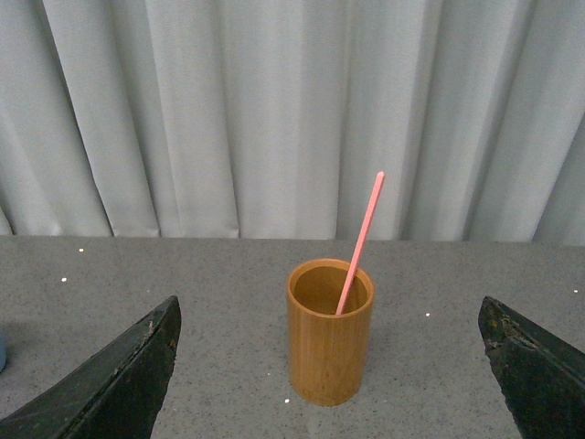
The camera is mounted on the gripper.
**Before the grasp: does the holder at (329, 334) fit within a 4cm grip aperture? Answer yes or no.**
No.

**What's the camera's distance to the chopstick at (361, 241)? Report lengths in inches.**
13.7in.

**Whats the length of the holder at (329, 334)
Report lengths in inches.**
5.9in.

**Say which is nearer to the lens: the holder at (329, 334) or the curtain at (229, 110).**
The holder.

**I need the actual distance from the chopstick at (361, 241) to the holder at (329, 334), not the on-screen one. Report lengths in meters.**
0.091m.

